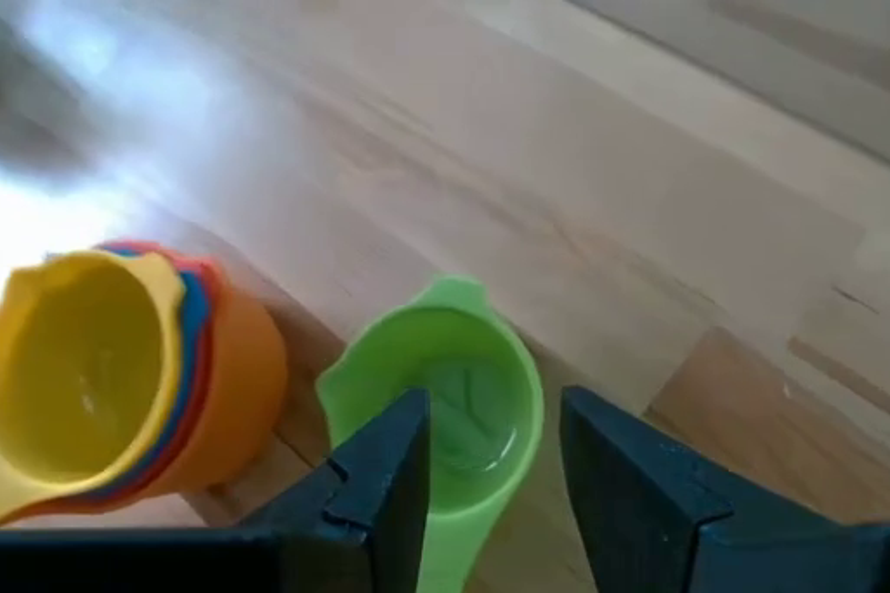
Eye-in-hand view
After swapping the positions of the yellow measuring cup near (58, 410) and the green cup near (443, 347) in an editor, which side of the yellow measuring cup near (58, 410) is the green cup near (443, 347) on, right or left? Format: JSON
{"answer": "left"}
Fill the blank with left or right so the sentence is incorrect for the camera view: 'The gripper is not to the ___ of the yellow measuring cup near (58, 410).'
Format: JSON
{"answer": "right"}
